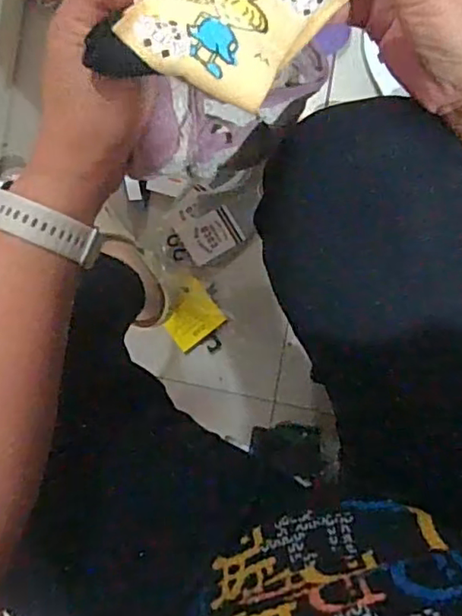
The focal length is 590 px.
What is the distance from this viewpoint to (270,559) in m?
0.400

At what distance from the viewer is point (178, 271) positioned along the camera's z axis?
0.812 m

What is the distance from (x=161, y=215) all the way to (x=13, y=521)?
543mm

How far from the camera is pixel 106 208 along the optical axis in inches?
31.68

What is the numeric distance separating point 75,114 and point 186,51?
2.63 inches

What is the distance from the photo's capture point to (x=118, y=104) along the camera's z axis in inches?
11.40

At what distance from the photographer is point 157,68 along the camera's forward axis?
27.0 centimetres

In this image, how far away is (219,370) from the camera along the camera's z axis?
852 mm

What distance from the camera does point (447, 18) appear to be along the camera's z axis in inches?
10.61

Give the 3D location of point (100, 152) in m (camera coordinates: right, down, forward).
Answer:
(-0.068, -0.082, 0.298)

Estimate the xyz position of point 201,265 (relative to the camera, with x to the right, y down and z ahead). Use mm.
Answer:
(-41, -62, 813)

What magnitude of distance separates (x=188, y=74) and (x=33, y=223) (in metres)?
0.109

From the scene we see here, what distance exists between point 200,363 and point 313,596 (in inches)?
22.94

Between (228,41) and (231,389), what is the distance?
62.7 centimetres

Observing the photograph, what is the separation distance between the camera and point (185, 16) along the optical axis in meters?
0.268

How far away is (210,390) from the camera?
0.857m

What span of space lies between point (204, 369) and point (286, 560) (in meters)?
0.470

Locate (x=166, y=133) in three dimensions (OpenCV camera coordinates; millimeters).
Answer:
(-37, -98, 317)
